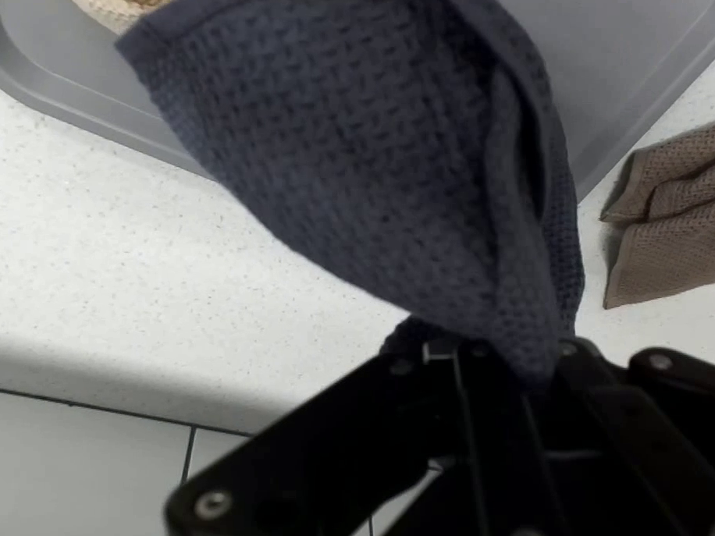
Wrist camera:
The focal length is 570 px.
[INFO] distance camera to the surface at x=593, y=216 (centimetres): 46
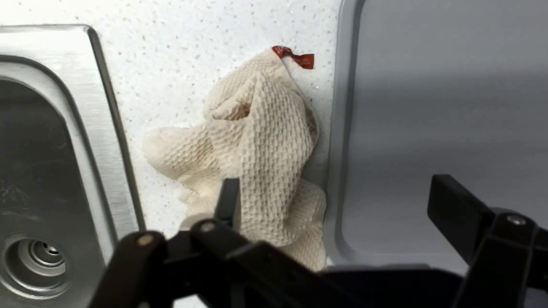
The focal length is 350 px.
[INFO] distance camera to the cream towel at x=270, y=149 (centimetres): 25
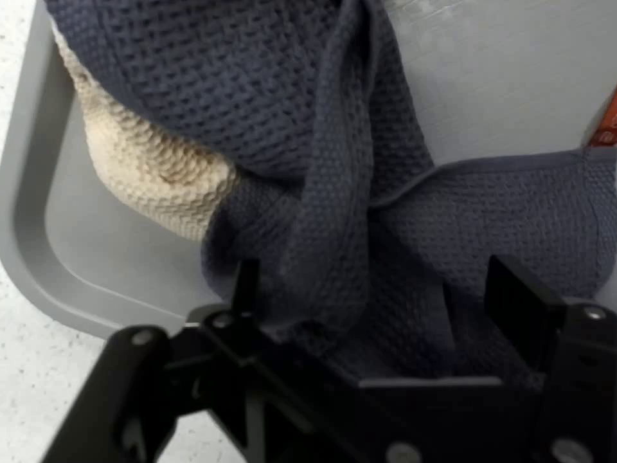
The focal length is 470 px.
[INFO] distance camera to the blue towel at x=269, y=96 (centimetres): 14
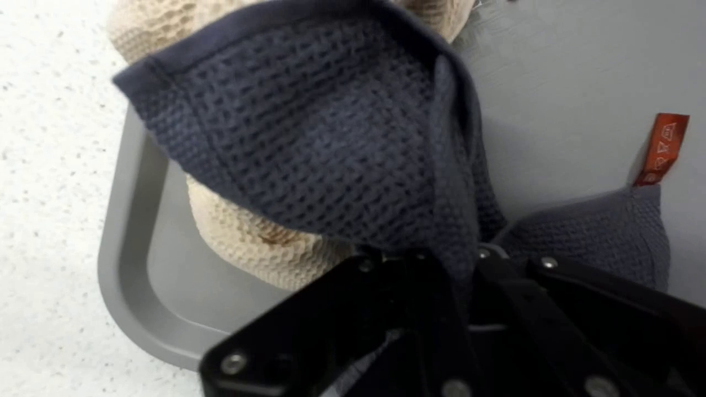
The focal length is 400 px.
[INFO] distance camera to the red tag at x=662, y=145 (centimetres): 21
